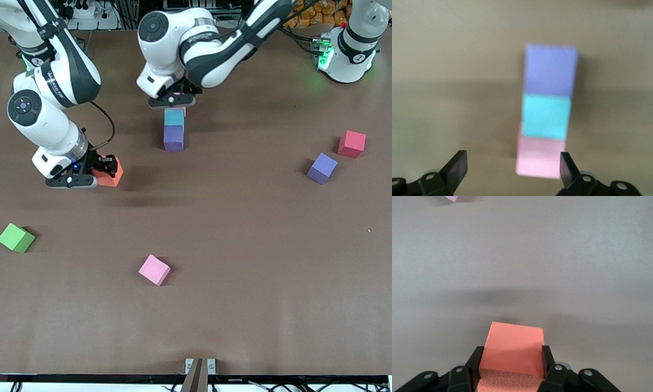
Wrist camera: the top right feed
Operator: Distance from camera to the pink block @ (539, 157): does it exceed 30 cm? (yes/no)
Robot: No
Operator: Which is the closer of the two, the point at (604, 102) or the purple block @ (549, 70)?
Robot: The purple block @ (549, 70)
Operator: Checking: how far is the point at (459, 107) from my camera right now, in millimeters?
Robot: About 283 mm
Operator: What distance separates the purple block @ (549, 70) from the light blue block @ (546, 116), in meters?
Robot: About 0.058 m
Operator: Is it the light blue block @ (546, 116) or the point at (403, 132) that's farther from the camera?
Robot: The point at (403, 132)
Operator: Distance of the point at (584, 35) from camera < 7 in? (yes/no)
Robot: No
